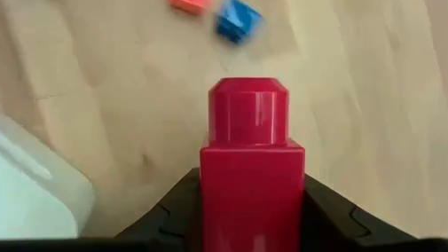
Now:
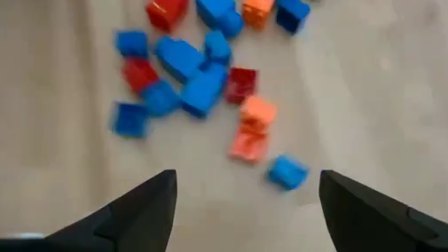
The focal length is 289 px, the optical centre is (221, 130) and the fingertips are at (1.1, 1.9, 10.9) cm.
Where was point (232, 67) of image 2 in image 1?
out of view
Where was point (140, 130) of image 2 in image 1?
out of view
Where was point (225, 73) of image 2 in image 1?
out of view
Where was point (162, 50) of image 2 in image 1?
out of view
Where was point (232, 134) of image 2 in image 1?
out of view
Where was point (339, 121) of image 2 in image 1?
out of view
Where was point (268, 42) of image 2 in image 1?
out of view
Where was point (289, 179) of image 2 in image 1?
[243, 28]
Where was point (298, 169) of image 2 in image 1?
[254, 13]
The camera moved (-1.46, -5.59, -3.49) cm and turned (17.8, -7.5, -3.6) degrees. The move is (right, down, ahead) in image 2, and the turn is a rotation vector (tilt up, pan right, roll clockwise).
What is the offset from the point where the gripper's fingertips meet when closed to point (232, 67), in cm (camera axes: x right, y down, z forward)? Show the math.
Same point in image 1: out of view, so can't triangulate
Depth: about 31.3 cm
Right of the camera = (x - centre x) * depth / focal length = (232 - 221) * 31.3 / 289 = 1.2 cm
Down from the camera = (y - centre y) * depth / focal length = (67 - 130) * 31.3 / 289 = -6.8 cm
Offset = (right, down, depth) - fingertips = (1.2, -6.8, 31.3) - (1.1, 1.9, 10.9) = (0.1, -8.7, 20.4) cm
Between the fingers? no
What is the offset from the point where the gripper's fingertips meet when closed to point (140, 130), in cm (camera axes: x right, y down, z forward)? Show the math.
Same point in image 1: out of view, so can't triangulate
Depth: about 29.8 cm
Right of the camera = (x - centre x) * depth / focal length = (140 - 221) * 29.8 / 289 = -8.4 cm
Down from the camera = (y - centre y) * depth / focal length = (130 - 130) * 29.8 / 289 = 0.0 cm
Offset = (right, down, depth) - fingertips = (-8.4, 0.0, 29.8) - (1.1, 1.9, 10.9) = (-9.5, -1.9, 18.9) cm
Between the fingers? no
